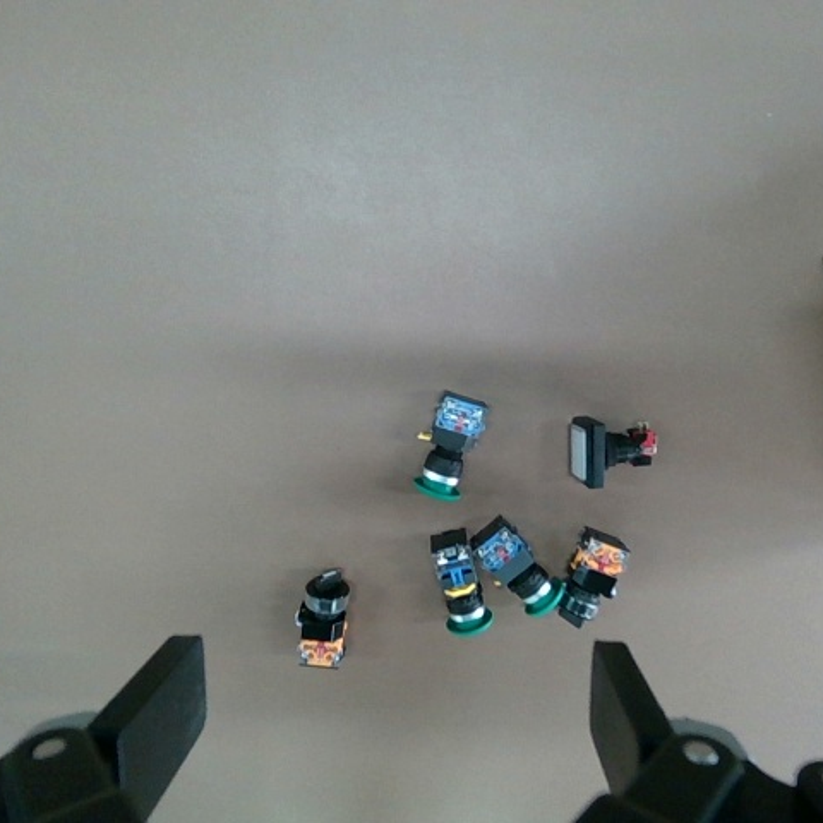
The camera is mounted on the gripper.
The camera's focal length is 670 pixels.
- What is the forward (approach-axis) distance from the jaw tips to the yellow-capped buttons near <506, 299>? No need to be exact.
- The camera can't see the yellow-capped buttons from here.
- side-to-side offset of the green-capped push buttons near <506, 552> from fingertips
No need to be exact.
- Probably 0.06 metres right.
